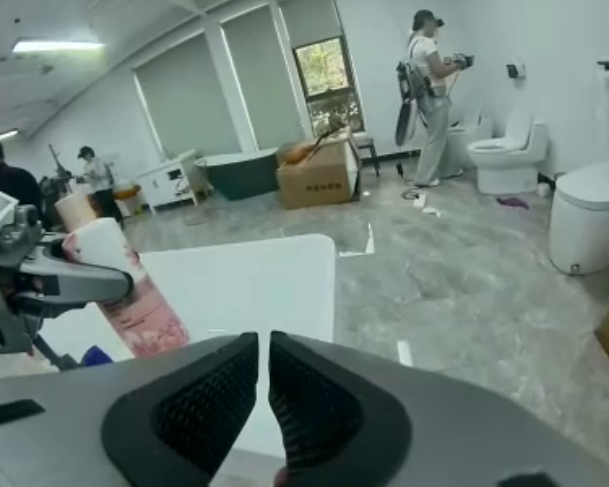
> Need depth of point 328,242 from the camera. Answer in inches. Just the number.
38.8
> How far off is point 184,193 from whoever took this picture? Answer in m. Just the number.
3.567
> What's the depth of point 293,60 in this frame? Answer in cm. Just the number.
295.2
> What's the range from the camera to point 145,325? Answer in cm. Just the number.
21.8
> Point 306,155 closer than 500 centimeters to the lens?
Yep.
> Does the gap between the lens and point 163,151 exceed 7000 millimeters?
Nope.
